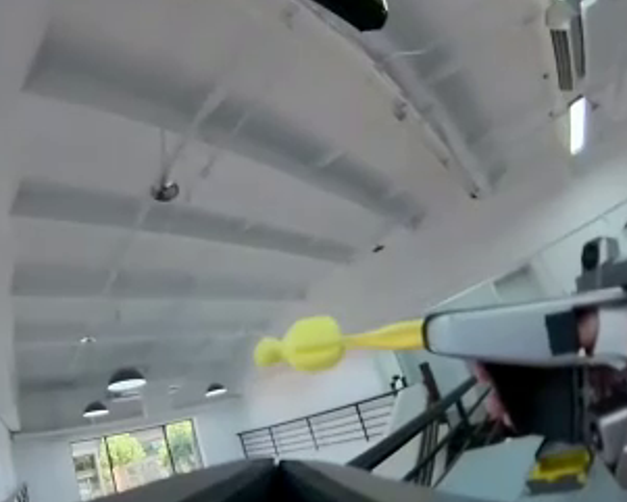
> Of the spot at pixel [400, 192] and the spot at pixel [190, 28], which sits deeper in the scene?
spot at pixel [400, 192]
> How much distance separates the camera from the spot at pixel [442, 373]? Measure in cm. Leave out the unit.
582
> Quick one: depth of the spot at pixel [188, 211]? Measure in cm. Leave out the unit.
353
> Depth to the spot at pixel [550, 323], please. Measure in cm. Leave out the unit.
13
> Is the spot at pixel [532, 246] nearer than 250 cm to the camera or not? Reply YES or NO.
NO.
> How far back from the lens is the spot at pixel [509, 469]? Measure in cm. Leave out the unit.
103
